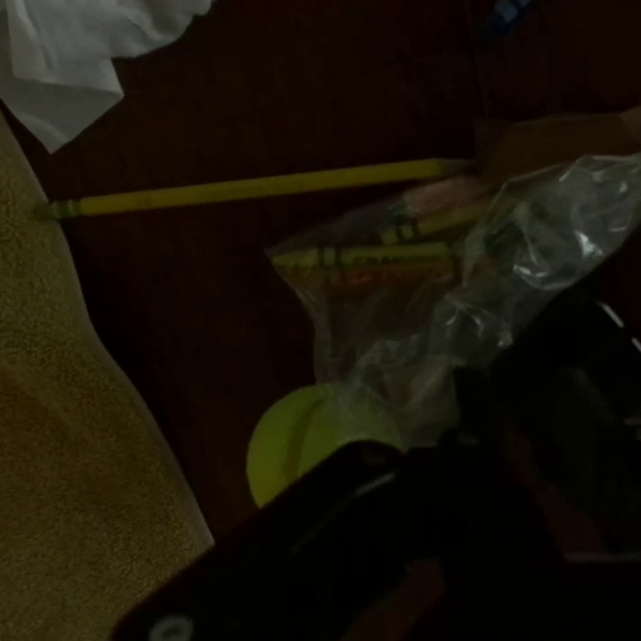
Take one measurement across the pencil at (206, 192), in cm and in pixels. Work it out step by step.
True size ≈ 16.9 cm
Edge pixels: (47, 210), (468, 165)
Apparent size = √((468 - 47)² + (210 - 165)²) = 423 px
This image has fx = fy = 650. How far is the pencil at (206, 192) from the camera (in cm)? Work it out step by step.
Depth = focal length · true size / apparent size = 650 · 16.9 / 423 = 26.0 cm
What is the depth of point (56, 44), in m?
0.22
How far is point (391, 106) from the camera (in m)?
0.25
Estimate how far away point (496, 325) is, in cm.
21.2
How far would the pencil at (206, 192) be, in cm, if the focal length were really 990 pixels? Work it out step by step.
Depth = focal length · true size / apparent size = 990 · 16.9 / 423 = 39.6 cm
